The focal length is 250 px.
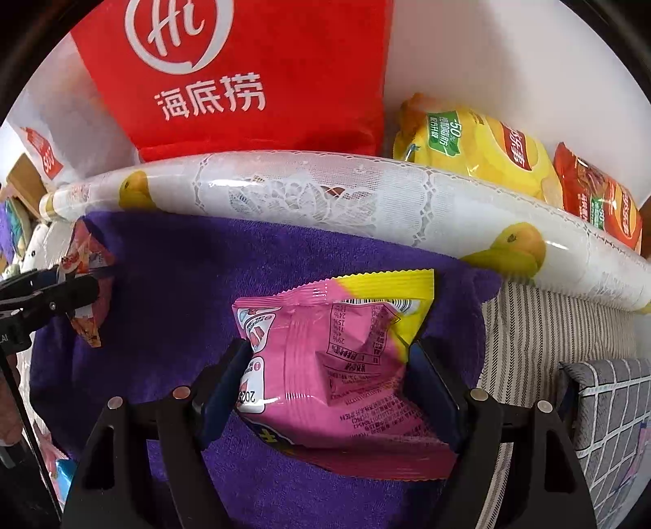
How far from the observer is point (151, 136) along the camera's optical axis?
14.9cm

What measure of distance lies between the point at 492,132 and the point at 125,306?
324mm

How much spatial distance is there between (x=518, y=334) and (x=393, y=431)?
12.9 cm

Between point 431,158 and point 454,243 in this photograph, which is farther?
point 431,158

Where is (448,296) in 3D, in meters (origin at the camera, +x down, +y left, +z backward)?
(0.010, -0.059, -0.115)

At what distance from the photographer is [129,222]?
0.148 m

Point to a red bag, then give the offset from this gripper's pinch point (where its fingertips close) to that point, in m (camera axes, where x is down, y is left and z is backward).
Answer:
[244, 73], offset (-0.149, 0.049, 0.031)

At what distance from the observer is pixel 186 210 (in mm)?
135

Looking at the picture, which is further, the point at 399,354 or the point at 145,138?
the point at 145,138

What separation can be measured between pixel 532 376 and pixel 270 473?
0.186 m

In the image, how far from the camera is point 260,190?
0.120 meters

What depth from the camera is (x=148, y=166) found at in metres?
0.127

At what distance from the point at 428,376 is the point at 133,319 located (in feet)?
0.641

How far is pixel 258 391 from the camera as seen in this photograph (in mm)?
81

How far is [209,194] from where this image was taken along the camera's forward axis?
124 mm

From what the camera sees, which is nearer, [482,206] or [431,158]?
[482,206]

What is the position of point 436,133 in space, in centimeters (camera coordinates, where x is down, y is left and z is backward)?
(-10.2, -7.5, -14.6)

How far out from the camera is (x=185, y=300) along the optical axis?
0.492ft
